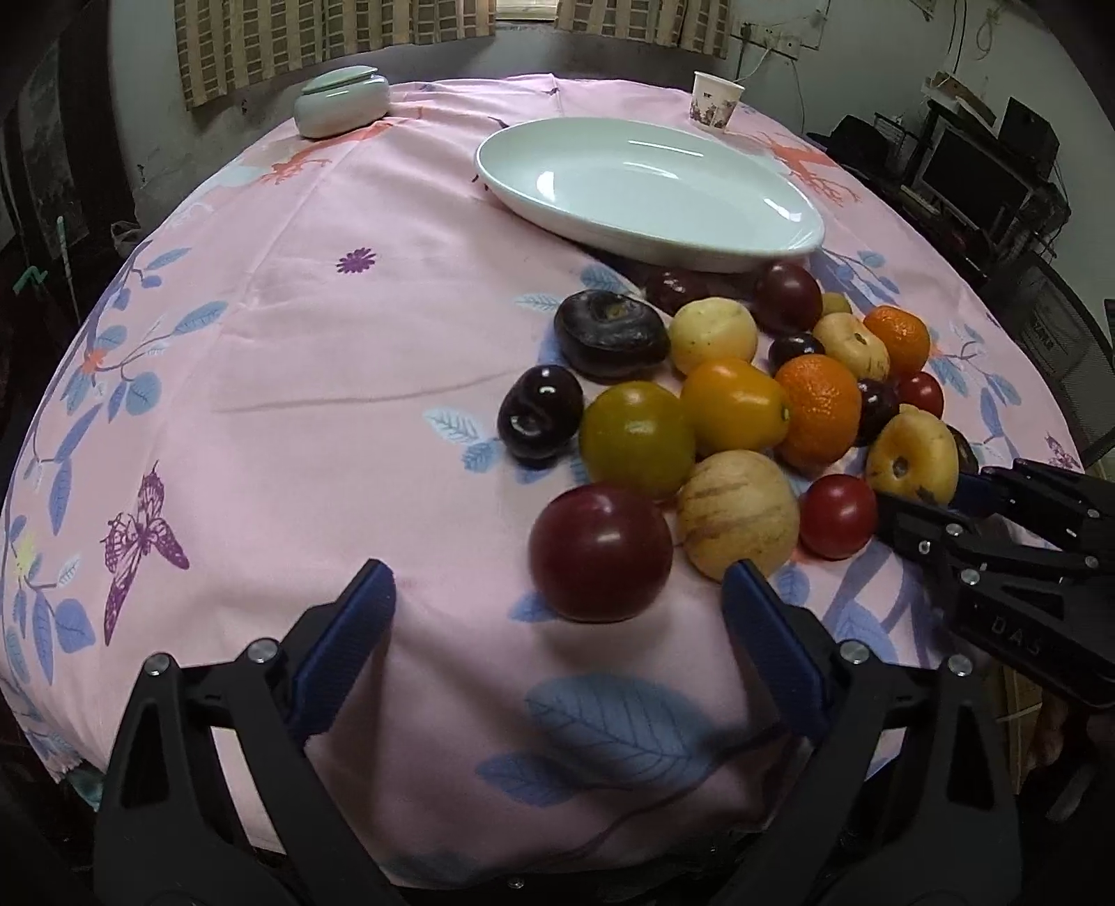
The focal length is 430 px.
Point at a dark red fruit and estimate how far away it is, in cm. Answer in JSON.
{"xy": [601, 546], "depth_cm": 9.9}
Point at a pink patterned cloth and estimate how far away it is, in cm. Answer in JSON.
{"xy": [272, 407], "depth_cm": 15.6}
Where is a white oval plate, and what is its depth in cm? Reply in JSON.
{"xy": [648, 193], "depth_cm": 27.7}
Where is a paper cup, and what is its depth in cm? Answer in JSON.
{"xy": [718, 95], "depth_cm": 39.4}
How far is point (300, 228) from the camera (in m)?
0.240
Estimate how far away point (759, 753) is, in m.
0.083
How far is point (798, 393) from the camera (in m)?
0.136
